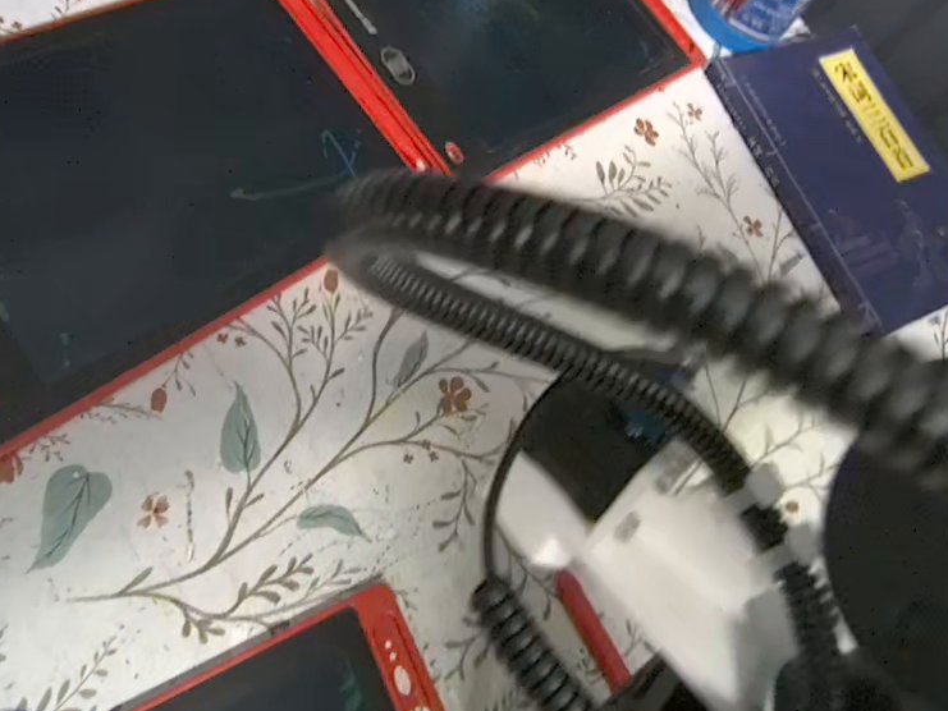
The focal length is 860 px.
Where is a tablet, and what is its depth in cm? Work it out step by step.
Location: (72, 191)
Endpoints: (30, 32), (209, 329)
Size in pixels = sqrt((209 - 30)^2 + (329 - 32)^2) = 347 px
Physical size ≈ 13.7 cm
Depth = focal length * physical size / size in pixels = 860 * 13.7 / 347 = 34.0 cm
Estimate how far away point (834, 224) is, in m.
0.496
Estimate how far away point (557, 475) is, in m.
0.214
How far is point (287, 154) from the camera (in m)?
0.370
